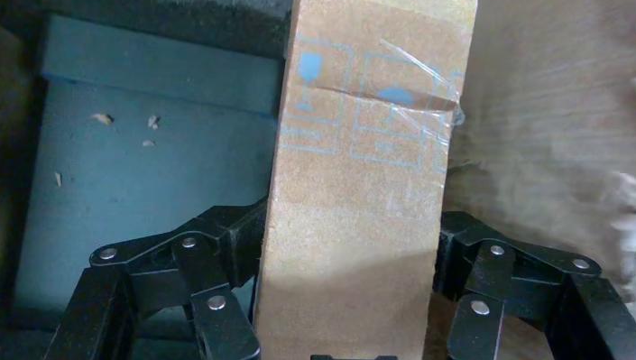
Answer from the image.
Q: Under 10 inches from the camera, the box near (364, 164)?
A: Yes.
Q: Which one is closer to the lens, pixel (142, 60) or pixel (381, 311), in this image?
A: Pixel (381, 311).
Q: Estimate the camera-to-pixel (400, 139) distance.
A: 4.6 inches.
